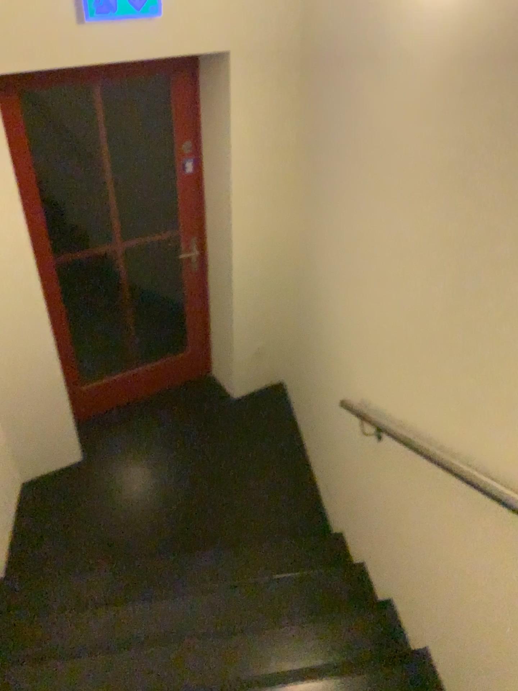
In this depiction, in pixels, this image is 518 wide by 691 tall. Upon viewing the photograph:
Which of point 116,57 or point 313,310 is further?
point 313,310

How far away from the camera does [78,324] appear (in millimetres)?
3895

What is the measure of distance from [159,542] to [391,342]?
159cm

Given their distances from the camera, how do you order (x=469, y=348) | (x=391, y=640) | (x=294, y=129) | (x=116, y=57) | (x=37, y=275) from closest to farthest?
(x=469, y=348) → (x=391, y=640) → (x=116, y=57) → (x=37, y=275) → (x=294, y=129)

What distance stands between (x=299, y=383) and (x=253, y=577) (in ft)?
4.22

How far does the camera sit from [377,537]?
2.37m

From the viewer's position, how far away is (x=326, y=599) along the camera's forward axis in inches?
90.8

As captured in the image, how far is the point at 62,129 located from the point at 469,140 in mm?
2628

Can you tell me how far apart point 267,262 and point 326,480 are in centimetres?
130

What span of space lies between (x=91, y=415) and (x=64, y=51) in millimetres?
2125

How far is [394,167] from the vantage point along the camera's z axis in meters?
1.85

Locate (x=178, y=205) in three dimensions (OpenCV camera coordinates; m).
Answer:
(-0.47, -0.79, 3.44)

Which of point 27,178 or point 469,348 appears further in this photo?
point 27,178

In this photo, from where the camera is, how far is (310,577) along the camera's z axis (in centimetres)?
250

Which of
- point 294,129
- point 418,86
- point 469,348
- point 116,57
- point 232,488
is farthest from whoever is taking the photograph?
point 232,488

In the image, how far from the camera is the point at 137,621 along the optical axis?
224 cm

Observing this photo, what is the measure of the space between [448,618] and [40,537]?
2.00m

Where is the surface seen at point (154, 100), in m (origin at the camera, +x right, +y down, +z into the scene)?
(-0.72, -1.65, 4.02)

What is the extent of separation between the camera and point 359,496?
8.49ft

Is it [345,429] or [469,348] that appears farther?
[345,429]

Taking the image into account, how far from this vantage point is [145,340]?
4.34m

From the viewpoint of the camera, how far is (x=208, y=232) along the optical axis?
3393 millimetres

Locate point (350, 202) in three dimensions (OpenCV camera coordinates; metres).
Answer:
(0.37, -0.54, 2.31)
